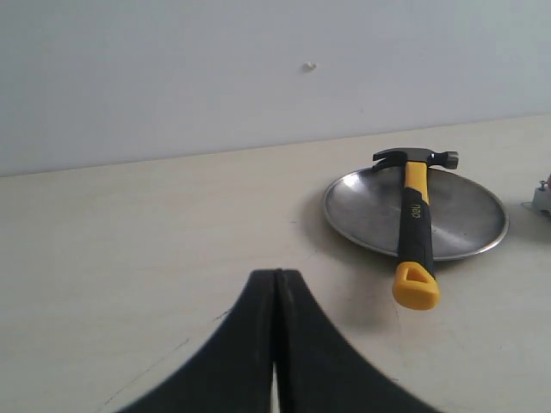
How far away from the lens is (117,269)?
17.54 inches

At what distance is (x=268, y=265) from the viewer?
43.4cm

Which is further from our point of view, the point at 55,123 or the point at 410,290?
the point at 55,123

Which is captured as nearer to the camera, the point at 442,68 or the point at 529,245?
the point at 529,245

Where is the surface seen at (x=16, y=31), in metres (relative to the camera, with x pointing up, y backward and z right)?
(0.208, -0.571, -0.343)

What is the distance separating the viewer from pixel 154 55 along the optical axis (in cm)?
61.2

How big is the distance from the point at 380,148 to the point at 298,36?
0.213 metres

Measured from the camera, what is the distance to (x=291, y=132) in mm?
704

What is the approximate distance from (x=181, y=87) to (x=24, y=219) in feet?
0.915

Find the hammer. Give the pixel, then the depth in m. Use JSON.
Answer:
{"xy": [413, 216], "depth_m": 0.411}

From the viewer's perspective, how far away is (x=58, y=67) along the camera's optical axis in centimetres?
60.2

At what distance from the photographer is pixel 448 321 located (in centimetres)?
35.5

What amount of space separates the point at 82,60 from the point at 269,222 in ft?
1.171

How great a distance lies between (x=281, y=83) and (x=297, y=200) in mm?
213

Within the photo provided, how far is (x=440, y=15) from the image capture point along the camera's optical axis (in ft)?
2.112

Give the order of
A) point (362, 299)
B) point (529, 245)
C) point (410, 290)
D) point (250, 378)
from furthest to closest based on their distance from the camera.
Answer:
point (529, 245), point (362, 299), point (410, 290), point (250, 378)

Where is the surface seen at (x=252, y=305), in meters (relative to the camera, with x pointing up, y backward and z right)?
(-0.026, -0.093, -0.005)

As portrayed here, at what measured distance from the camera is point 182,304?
0.393m
